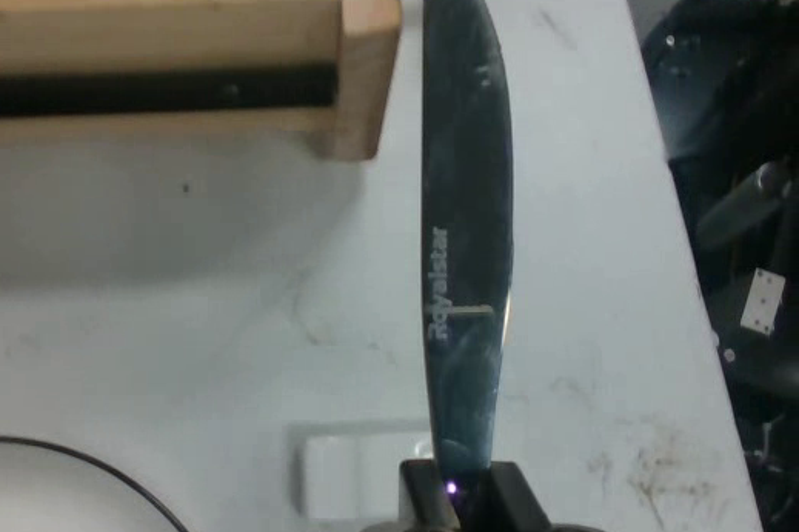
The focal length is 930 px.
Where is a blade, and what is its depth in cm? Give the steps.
Location: (465, 91)
Endpoints: (422, 229), (510, 229)
Apparent span = 510 - 422 = 88 px
Physical span: about 1.7 cm
Depth = focal length * physical span / apparent span = 930 * 1.7 / 88 = 18.0 cm
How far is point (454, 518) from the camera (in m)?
0.15
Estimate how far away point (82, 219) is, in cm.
36.0
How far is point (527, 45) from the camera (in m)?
0.37
